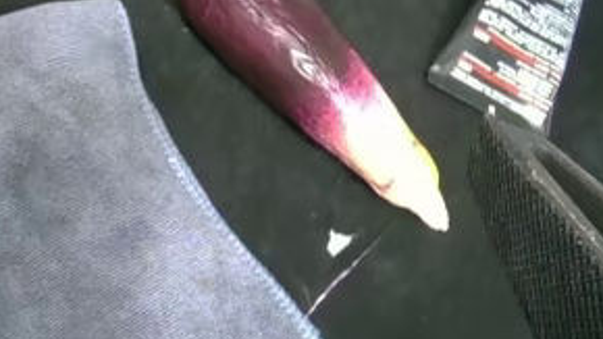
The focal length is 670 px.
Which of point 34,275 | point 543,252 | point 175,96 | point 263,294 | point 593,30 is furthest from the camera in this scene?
point 593,30

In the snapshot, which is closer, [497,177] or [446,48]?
[497,177]

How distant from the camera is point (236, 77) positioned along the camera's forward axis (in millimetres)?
306

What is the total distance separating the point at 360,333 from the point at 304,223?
52mm

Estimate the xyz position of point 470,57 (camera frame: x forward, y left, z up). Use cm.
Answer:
(36.3, -8.3, 5.7)

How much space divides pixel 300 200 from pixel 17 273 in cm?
13.2

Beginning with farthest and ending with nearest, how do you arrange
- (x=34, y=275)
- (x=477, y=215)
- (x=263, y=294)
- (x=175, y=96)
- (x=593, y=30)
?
(x=593, y=30) > (x=477, y=215) > (x=175, y=96) > (x=263, y=294) > (x=34, y=275)

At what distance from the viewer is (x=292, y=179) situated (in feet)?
0.994

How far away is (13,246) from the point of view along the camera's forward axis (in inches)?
8.20

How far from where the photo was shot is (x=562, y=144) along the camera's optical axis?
392mm

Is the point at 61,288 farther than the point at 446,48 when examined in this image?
No

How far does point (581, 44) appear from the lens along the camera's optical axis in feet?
1.401

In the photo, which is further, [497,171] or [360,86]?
[360,86]

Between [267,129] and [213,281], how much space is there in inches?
3.25

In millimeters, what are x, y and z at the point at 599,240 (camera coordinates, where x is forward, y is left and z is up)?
(100, -39, -10)

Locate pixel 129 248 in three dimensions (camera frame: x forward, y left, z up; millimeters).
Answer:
(235, 62, -28)

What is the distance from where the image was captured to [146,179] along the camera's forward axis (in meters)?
0.254

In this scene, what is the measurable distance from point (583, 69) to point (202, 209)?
0.849ft

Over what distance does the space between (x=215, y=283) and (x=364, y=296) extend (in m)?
0.078

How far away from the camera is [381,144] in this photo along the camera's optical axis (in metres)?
0.302

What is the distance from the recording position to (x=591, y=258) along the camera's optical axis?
97mm

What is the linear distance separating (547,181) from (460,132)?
255mm

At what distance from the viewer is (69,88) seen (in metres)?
0.238
